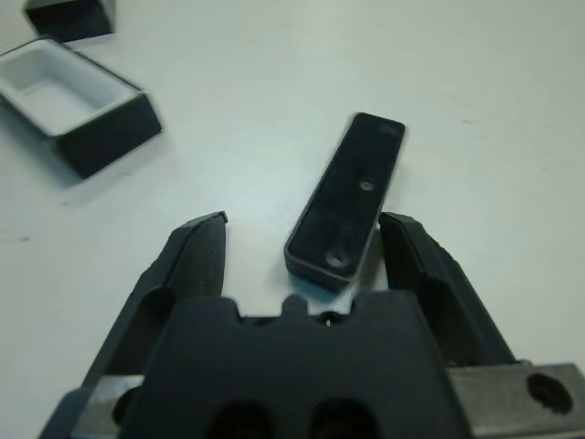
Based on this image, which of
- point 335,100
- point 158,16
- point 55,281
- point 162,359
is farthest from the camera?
point 158,16

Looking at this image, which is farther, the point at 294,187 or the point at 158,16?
the point at 158,16

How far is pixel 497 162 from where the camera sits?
0.138 meters

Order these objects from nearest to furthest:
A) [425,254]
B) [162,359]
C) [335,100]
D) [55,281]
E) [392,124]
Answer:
[162,359] < [425,254] < [55,281] < [392,124] < [335,100]

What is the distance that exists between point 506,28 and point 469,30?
3.2 cm

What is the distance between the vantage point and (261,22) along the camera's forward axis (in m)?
0.195

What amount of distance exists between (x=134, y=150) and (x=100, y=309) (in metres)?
0.081

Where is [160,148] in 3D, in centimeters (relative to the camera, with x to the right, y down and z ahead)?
(-7.3, -4.4, 13.9)

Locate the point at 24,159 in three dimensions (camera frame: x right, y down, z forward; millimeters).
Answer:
(-142, -38, 135)

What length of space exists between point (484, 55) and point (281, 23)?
14.2cm

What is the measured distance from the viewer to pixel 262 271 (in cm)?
11.1

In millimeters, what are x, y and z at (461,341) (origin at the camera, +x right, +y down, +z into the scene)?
(40, 27, 68)

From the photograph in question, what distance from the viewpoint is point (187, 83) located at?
0.163m

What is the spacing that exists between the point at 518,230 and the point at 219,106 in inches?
6.46

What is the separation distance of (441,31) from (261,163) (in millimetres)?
171

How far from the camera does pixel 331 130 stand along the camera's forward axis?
0.482ft

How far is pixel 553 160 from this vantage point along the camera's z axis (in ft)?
0.457

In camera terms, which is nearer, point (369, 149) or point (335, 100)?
point (369, 149)

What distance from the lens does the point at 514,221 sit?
12.3 cm

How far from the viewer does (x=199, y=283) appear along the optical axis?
0.091 meters

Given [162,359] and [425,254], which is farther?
[425,254]

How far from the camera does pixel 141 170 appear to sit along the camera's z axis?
0.132 meters

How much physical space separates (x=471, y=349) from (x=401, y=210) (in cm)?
7.3
